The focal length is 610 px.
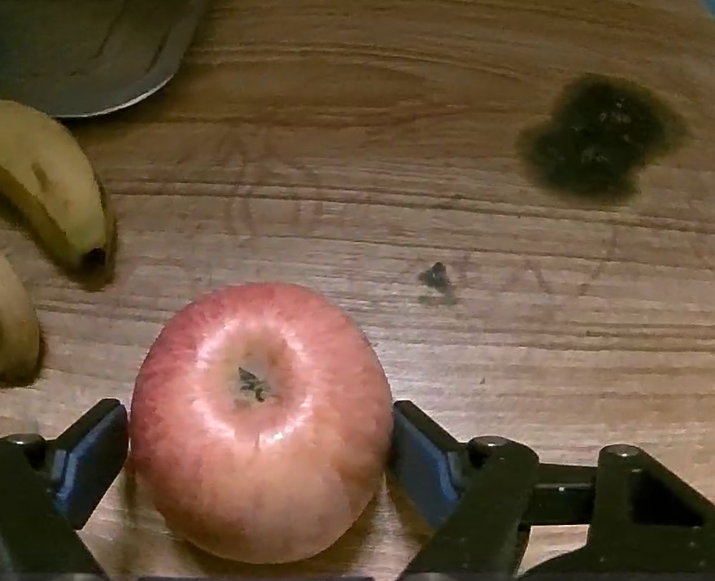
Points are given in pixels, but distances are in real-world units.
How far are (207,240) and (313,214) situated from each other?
0.04 meters

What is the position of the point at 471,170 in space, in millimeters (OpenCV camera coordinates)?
(43, -44, 220)

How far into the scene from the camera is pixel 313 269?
0.647 ft

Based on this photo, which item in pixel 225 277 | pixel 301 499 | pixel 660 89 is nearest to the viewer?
pixel 301 499

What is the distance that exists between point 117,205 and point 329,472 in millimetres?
147

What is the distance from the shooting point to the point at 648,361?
179 millimetres

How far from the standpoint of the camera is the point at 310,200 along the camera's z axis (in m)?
0.21

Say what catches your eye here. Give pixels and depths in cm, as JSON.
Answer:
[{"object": "wooden table", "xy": [492, 73], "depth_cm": 25.1}]

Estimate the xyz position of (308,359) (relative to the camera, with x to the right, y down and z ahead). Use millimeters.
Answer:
(-9, 13, 114)

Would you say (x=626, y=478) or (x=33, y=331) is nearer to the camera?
(x=626, y=478)

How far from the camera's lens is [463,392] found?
175mm

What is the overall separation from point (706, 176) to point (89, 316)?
0.24m

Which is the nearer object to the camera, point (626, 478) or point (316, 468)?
point (626, 478)

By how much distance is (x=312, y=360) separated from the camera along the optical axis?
0.11m

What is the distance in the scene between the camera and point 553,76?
0.825 ft

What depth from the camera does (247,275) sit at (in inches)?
7.68

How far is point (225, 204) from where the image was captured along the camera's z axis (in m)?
0.21

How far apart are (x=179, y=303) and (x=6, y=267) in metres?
0.06
